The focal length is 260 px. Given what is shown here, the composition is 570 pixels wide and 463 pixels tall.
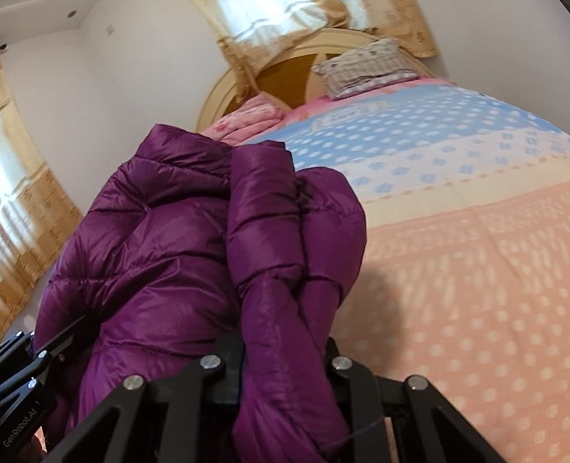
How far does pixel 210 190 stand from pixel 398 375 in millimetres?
180

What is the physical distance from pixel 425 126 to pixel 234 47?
59.66 inches

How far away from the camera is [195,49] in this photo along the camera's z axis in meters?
1.474

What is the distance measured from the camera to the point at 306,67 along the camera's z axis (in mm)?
1442

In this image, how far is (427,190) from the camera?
1.017 feet

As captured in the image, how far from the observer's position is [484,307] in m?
0.149

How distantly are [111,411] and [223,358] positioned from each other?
0.043 meters

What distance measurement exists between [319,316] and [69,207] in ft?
6.337

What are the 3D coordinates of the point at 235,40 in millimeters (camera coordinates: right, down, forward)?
(-317, -1346, 1378)

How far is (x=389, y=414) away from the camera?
5.8 centimetres

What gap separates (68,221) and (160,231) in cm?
180.8

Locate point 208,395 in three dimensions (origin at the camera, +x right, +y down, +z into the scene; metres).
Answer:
(-0.023, 0.049, 0.062)

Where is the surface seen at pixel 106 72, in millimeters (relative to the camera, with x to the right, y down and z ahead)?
(-1634, -1558, 1589)

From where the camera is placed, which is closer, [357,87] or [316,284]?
[316,284]

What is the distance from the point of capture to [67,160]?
1.321 meters

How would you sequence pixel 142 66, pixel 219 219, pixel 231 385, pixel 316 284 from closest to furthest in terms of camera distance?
pixel 231 385
pixel 316 284
pixel 219 219
pixel 142 66

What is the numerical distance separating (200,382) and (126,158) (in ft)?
7.845

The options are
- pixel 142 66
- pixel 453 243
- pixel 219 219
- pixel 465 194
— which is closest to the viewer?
pixel 219 219

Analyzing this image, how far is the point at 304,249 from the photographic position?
0.356 ft

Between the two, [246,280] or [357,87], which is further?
[357,87]

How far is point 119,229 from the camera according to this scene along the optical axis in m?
0.145

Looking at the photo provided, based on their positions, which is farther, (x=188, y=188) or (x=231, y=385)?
(x=188, y=188)

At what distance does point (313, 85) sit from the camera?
1515 mm
